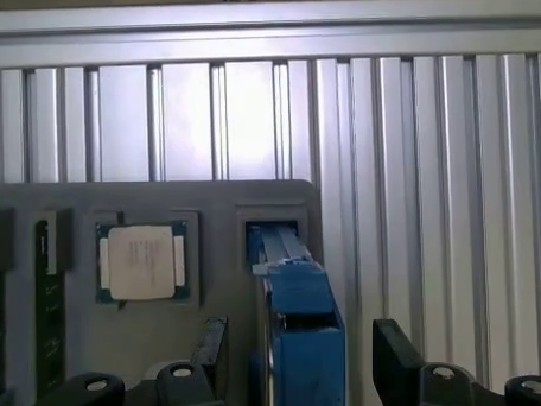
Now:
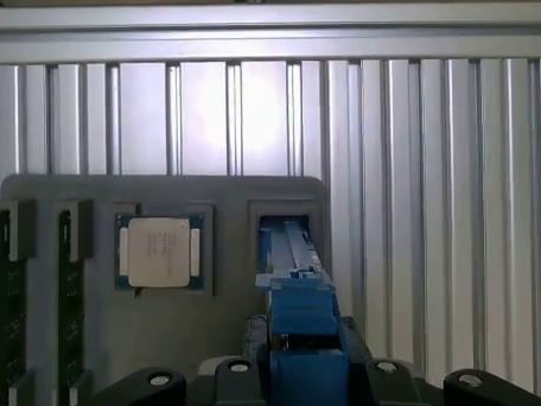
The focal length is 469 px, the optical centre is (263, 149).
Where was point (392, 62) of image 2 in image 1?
[383, 60]
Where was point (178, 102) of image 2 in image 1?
[161, 106]
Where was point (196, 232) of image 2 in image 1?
[179, 239]
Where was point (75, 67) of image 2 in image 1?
[52, 71]
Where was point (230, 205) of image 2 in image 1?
[216, 213]
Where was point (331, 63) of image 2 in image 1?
[319, 62]
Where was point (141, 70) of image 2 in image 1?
[122, 73]
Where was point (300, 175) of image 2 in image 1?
[289, 178]
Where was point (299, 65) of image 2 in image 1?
[286, 65]
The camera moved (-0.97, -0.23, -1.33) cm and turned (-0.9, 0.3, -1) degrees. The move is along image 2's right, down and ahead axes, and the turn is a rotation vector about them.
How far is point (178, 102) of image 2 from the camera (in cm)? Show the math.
In image 1: (161, 106)
Lens distortion: small
With the camera's turn undone = (161, 106) rotated by (0.9, -0.3, 1) degrees = (159, 97)
Shift in x = 159 - 178 = -19 px
Pixels from centre = 159 - 263 = -104 px
Depth = (focal length * move right - pixels from centre * move ahead) / shift = (469 * (-0.97) - (-104) * (-1.33)) / (-19) = (-454.93 - 138.32) / (-19) = -593.25 / (-19) = 31.2 cm
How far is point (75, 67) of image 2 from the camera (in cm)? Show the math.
In image 1: (52, 71)
Lens distortion: small
With the camera's turn undone = (52, 71) rotated by (0.9, -0.3, 1) degrees = (50, 59)
Shift in x = 50 - 75 = -25 px
Pixels from centre = 50 - 263 = -213 px
Depth = (focal length * move right - pixels from centre * move ahead) / shift = (469 * (-0.97) - (-213) * (-1.33)) / (-25) = (-454.93 - 283.29) / (-25) = -738.22 / (-25) = 29.5 cm
